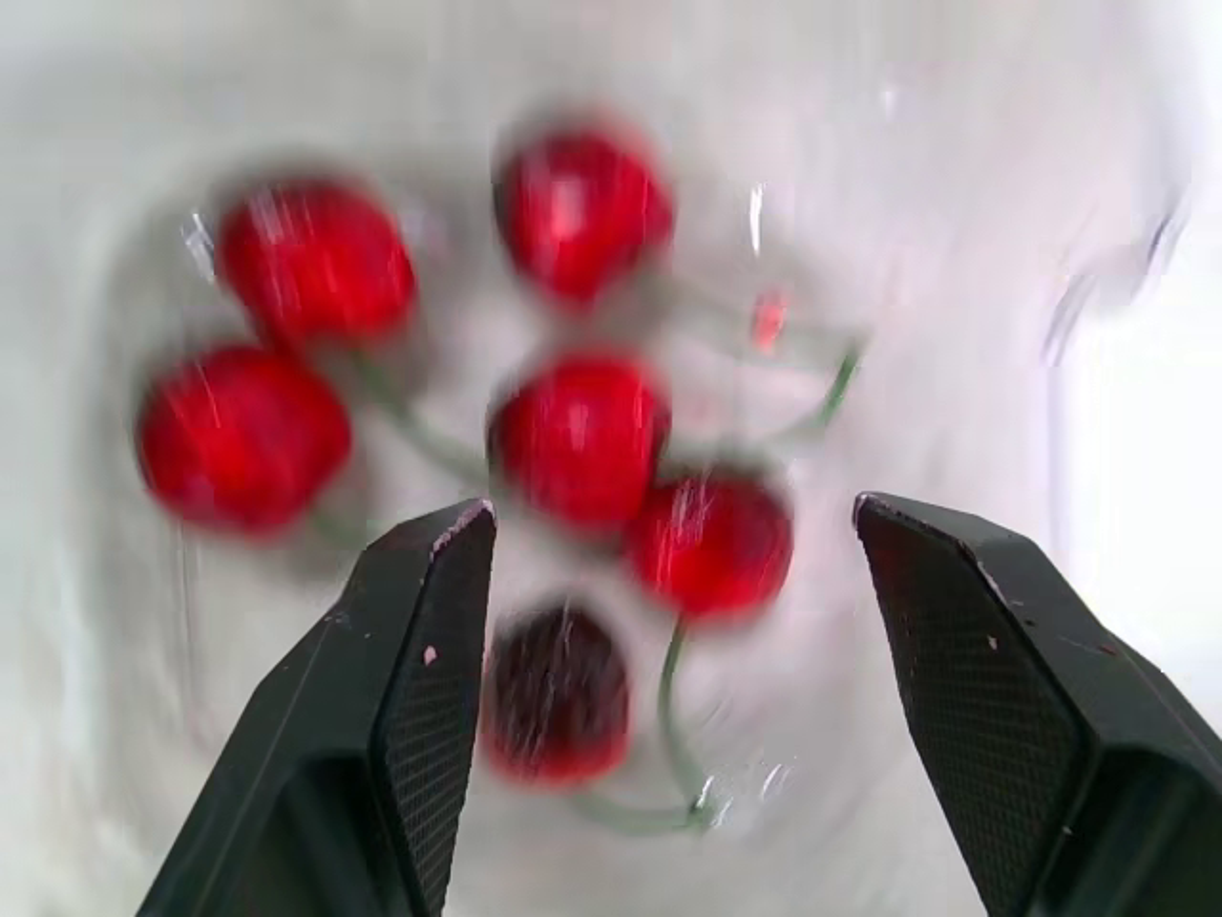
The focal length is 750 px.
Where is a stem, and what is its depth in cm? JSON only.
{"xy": [434, 444], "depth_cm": 13.5}
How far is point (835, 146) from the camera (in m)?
0.148
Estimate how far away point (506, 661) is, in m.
0.128
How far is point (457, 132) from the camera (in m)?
0.132
